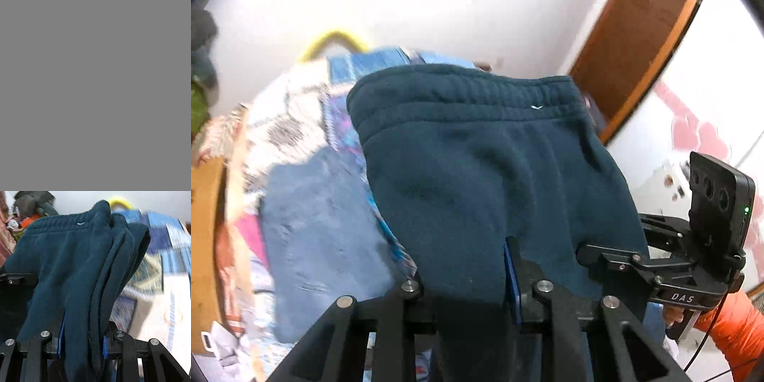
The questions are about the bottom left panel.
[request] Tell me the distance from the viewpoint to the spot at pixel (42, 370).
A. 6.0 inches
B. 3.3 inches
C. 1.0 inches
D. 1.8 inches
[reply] D. 1.8 inches
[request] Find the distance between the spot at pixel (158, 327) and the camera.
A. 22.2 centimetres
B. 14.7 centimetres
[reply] A. 22.2 centimetres
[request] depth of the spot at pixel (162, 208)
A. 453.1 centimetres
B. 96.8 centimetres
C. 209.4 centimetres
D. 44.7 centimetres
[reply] B. 96.8 centimetres
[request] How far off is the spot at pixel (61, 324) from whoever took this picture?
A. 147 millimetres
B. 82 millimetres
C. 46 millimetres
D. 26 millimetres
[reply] B. 82 millimetres
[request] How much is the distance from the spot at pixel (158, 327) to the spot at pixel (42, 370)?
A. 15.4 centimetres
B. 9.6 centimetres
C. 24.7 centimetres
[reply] C. 24.7 centimetres
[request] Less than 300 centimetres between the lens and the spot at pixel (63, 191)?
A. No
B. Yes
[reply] B. Yes
